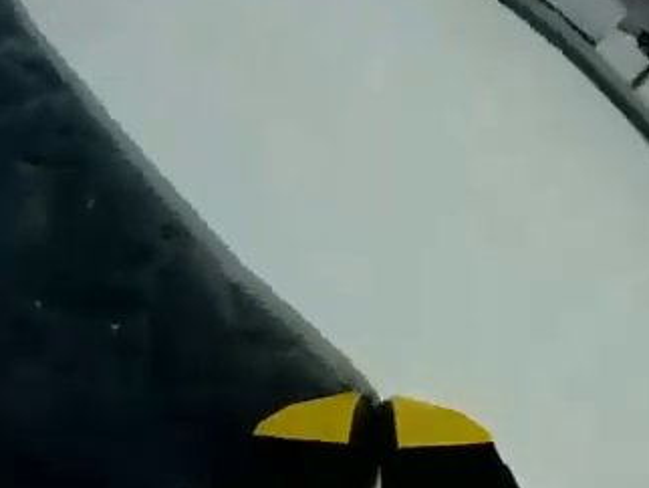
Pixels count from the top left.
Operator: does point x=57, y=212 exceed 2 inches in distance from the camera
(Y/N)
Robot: Y
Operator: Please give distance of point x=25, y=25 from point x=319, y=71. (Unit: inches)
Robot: 6.1 inches
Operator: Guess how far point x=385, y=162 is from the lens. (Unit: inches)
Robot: 7.7 inches
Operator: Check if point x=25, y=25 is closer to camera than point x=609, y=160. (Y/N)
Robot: Y
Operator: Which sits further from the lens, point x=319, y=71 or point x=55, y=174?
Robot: point x=319, y=71
